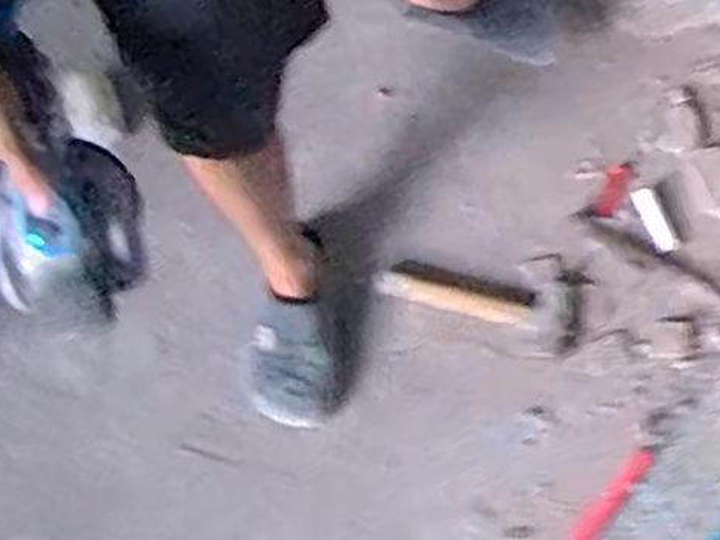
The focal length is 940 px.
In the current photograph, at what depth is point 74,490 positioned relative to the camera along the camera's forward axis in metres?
1.046

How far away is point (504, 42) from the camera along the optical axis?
1.187 m

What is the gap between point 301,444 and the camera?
3.387 feet

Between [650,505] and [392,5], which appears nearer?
[650,505]

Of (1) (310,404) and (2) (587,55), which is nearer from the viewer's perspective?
(1) (310,404)

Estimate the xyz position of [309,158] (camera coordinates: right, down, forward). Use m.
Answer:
(-0.063, -0.138, 1.177)

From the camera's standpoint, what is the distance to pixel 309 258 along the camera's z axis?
103.2 cm

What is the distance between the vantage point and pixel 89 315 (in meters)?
0.658

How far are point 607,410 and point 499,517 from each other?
0.172 meters

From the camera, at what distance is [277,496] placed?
1.011m

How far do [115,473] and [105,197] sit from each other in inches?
17.82

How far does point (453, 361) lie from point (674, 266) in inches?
11.26

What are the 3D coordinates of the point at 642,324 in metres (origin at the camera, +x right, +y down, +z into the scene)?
(0.327, 0.063, 1.085)

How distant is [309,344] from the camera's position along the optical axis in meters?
1.071

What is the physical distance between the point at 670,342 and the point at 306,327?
1.364 ft

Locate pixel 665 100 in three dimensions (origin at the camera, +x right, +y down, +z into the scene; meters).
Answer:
(0.390, -0.217, 1.196)

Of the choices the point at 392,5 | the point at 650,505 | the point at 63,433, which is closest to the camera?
the point at 650,505

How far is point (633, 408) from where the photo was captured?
1.045 meters

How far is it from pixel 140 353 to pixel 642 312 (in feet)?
1.872

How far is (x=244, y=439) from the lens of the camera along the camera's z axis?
3.366 feet

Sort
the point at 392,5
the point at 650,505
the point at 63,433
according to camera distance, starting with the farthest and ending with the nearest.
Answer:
1. the point at 392,5
2. the point at 63,433
3. the point at 650,505

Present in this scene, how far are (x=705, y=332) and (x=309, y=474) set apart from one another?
1.557ft
